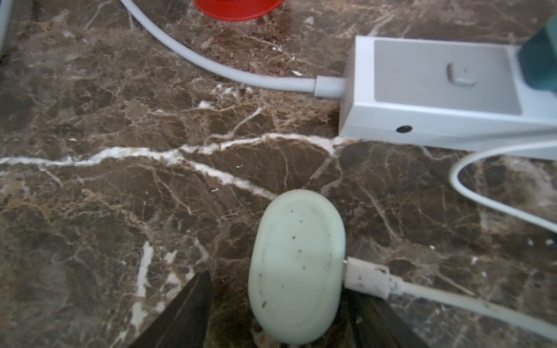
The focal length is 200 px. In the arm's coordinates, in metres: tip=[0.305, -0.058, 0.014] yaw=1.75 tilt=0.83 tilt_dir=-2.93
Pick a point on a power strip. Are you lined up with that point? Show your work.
Power strip: pixel (447, 94)
Going straight down, the gripper lands at: (276, 284)
Offset right in the image ≈ 0.083 m
Offset up in the image ≈ 0.079 m
Image right, in the arm's axes = (cos(yaw), sin(yaw)) = (cos(1.75), sin(1.75)) = (-0.178, 0.984)
Image up, in the arm's axes = (-sin(yaw), cos(yaw)) = (-0.984, -0.178)
Move = offset right · image right + offset up · image up = 0.083 · (-0.178, 0.984) + 0.079 · (-0.984, -0.178) = (-0.093, 0.068) m
New position = tip + move = (0.305, -0.058) + (-0.093, 0.068) = (0.212, 0.010) m
Length of the move = √((-0.093)² + 0.068²) = 0.115 m
Lined up (within 0.02 m)? 0.115 ≥ 0.02, so no
